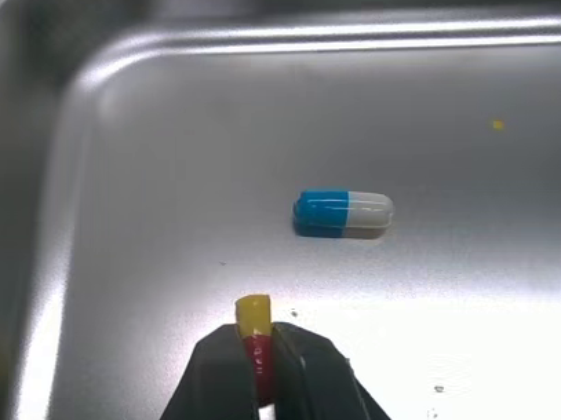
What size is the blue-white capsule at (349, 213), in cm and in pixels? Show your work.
Real size: about 1.9 cm
Edges: (294, 213), (392, 213)
Apparent size = 392 - 294 = 98 px
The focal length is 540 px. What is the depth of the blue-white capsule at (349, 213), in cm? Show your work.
Depth = focal length * real size / apparent size = 540 * 1.9 / 98 = 10.5 cm
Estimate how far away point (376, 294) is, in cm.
10.5
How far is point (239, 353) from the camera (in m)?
0.085
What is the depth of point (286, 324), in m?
0.097
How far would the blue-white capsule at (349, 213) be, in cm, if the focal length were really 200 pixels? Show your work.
Depth = focal length * real size / apparent size = 200 * 1.9 / 98 = 3.9 cm
